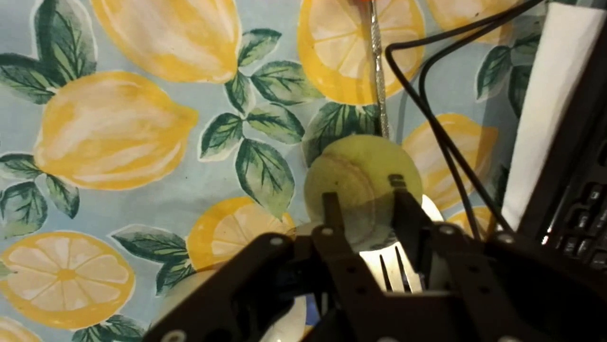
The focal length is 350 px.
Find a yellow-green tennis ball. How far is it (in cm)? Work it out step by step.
Pixel: (357, 170)
Endpoints: (318, 156), (393, 210)
Apparent size = √((393 - 318)² + (210 - 156)²) = 92 px
True size ≈ 4.7 cm
Distance = focal length × true size / apparent size = 350 × 4.7 / 92 = 17.9 cm
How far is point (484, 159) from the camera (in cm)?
24.3
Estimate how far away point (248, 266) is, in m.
0.106
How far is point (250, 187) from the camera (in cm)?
22.3
